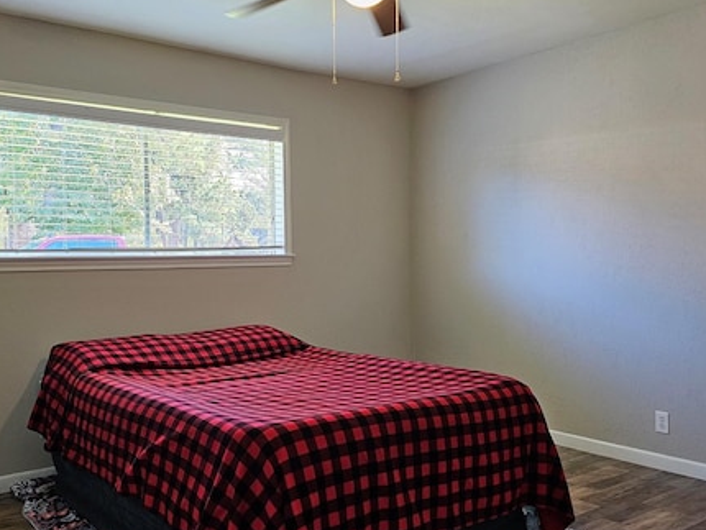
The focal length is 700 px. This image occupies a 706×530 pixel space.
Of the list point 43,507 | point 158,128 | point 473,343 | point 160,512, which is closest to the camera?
point 160,512

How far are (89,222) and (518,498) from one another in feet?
8.23

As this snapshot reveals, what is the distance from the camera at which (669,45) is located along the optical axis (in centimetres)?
375

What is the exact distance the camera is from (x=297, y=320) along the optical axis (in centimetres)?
455

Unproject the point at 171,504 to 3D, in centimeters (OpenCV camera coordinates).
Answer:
(-59, 78, 223)

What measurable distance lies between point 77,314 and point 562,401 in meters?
2.85

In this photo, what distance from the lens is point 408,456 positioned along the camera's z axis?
2.35 metres

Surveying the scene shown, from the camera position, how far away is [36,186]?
11.4 feet

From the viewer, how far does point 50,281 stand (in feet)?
11.5

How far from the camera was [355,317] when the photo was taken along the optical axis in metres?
4.88

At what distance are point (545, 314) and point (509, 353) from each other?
0.39 m

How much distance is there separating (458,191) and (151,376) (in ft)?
8.54

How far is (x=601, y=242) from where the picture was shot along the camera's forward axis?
409cm

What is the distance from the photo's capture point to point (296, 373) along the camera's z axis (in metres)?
3.28

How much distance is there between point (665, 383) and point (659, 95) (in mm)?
1511

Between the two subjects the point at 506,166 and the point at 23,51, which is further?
the point at 506,166

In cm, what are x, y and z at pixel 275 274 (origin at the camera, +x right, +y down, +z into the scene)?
(-50, 6, 442)

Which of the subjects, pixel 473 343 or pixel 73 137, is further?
pixel 473 343

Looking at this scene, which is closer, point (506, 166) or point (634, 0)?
point (634, 0)

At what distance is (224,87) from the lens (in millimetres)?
4179

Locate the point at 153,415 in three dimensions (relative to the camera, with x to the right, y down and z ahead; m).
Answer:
(-0.72, 0.54, 2.48)

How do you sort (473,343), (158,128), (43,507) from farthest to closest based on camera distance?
(473,343) > (158,128) > (43,507)

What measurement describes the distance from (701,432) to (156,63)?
3489mm
